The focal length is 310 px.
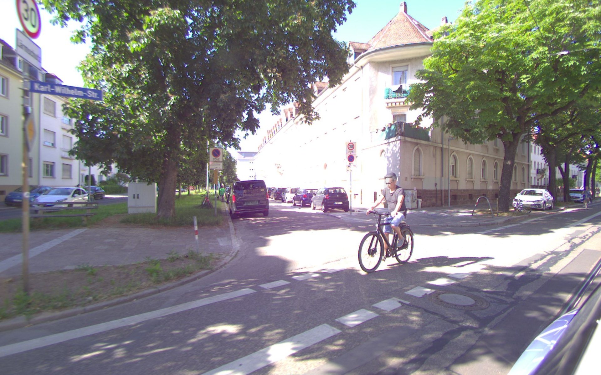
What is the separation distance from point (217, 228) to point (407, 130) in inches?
510

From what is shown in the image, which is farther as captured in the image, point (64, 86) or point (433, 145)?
point (433, 145)

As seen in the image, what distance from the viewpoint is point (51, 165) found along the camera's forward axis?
34.7 m

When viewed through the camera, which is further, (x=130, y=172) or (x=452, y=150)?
(x=452, y=150)

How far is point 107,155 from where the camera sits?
10168 mm

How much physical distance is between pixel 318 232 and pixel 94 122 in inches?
299

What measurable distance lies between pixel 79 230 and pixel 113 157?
8.25 feet

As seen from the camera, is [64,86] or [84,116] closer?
[64,86]

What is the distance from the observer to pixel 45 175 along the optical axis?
33167mm

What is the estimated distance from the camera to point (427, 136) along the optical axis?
20131 millimetres

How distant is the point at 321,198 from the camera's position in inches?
760

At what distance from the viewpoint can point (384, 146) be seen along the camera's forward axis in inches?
776

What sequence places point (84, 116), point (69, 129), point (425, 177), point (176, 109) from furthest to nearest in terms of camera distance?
1. point (425, 177)
2. point (176, 109)
3. point (69, 129)
4. point (84, 116)

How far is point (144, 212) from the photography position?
39.4 ft

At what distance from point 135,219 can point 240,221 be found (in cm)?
451

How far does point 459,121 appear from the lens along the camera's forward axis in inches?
590

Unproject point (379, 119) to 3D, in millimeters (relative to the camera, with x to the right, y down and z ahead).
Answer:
(5892, -4364, 21979)

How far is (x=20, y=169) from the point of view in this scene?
28.8 m

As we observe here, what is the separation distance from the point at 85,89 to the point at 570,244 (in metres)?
11.2

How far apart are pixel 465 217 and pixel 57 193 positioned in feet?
76.8

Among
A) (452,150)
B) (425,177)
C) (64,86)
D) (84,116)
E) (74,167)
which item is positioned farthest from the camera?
(74,167)

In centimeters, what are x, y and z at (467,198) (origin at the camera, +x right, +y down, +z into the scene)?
(1311, 110, 2379)

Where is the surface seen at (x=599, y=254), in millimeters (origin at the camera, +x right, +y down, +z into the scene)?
(6783, 1522, 6960)
